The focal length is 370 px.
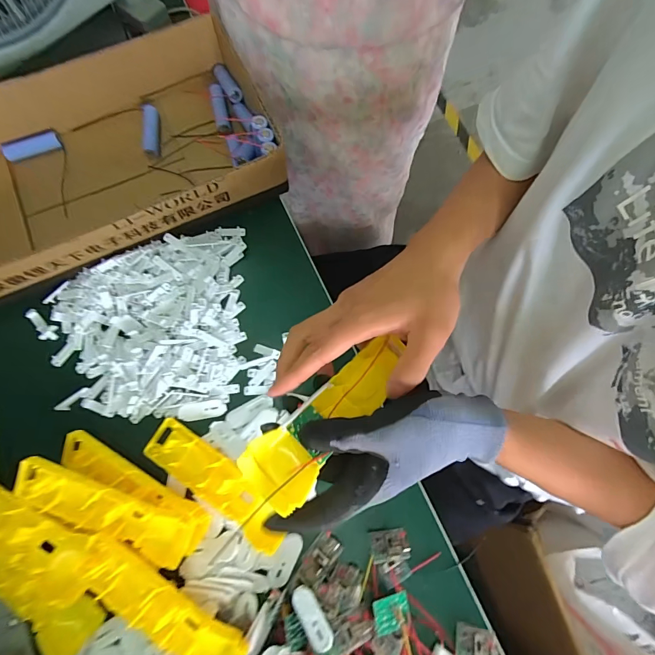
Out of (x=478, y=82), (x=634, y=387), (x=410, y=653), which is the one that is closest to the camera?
(x=634, y=387)

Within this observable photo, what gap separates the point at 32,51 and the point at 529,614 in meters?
1.235

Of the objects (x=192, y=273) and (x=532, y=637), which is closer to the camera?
(x=192, y=273)

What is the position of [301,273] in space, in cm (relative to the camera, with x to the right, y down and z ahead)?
(-3.2, -6.7, 46.1)

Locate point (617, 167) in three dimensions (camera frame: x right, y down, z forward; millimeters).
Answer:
(168, -93, 215)

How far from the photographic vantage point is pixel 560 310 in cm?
28.7

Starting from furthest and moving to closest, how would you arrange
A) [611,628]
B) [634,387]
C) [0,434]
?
1. [611,628]
2. [0,434]
3. [634,387]

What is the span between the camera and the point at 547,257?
0.285m

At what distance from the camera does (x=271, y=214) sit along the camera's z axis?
1.520 ft

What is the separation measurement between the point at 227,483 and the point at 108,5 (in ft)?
1.991

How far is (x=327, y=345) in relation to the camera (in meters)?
0.261

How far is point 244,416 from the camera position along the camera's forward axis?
39.2 centimetres

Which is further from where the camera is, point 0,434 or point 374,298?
point 0,434

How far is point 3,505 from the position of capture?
33.1 cm

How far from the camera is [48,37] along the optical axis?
0.444 metres

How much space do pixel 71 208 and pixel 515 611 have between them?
1.063 metres

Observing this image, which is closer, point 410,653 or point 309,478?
point 309,478

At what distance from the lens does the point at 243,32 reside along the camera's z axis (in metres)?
0.403

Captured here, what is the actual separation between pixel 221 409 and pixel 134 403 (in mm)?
88

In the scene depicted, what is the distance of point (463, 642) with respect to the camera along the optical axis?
0.338 m

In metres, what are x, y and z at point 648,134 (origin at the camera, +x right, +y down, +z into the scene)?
(0.170, -0.102, 0.197)

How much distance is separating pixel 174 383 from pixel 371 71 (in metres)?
0.404

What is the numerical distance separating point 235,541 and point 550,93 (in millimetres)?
456
